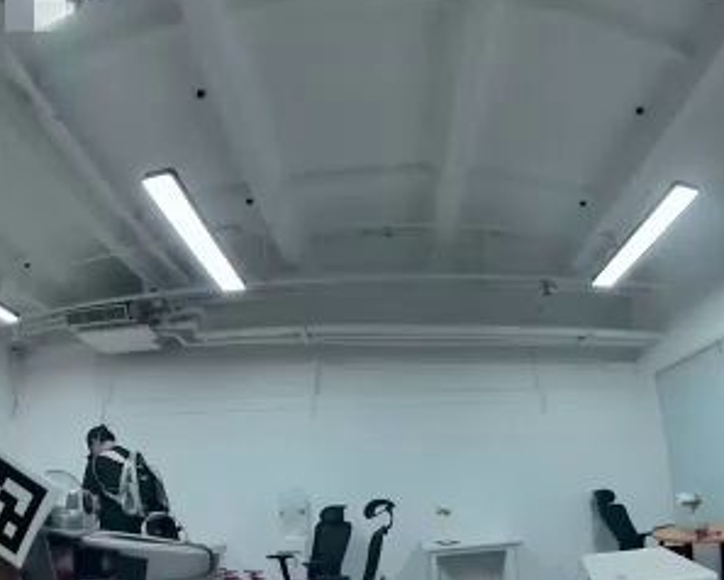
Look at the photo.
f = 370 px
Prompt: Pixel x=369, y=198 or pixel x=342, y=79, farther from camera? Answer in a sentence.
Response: Of pixel x=369, y=198 and pixel x=342, y=79, the one sitting further away is pixel x=369, y=198.

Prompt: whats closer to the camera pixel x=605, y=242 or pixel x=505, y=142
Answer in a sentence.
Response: Comparing pixel x=605, y=242 with pixel x=505, y=142, the nearer to the camera is pixel x=505, y=142.

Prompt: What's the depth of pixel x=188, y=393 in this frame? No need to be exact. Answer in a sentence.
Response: The distance between the camera and pixel x=188, y=393 comes out to 391 centimeters.

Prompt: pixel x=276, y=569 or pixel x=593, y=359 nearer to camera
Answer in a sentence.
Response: Between pixel x=276, y=569 and pixel x=593, y=359, the one closer to the camera is pixel x=276, y=569.

